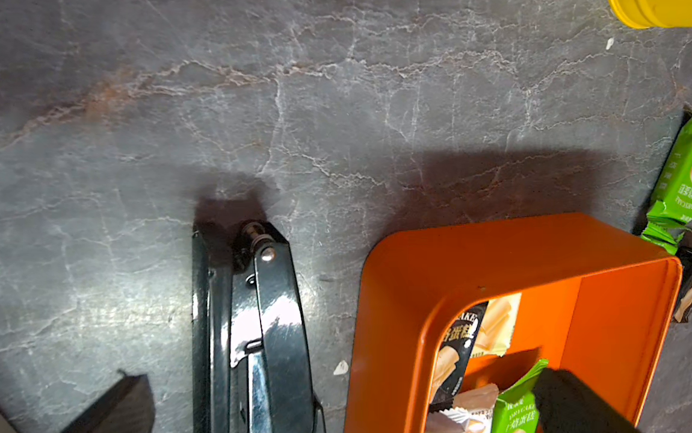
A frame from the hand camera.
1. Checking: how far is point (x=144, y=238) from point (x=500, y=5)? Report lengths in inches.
7.7 in
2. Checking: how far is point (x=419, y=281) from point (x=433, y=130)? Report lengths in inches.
2.8 in
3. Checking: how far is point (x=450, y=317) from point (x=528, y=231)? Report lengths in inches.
3.9 in
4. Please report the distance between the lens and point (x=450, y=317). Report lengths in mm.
166 mm
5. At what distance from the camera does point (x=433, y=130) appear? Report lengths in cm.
20.4 cm
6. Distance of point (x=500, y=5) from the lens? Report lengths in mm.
195 mm
